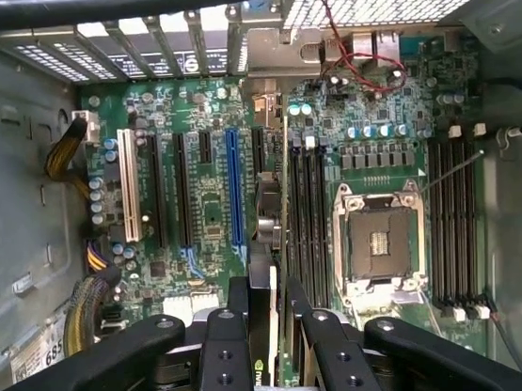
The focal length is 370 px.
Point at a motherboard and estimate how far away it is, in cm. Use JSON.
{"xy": [185, 156], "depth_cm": 28.7}
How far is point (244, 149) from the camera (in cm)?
29.3
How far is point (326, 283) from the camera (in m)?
0.298
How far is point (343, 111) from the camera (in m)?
0.294
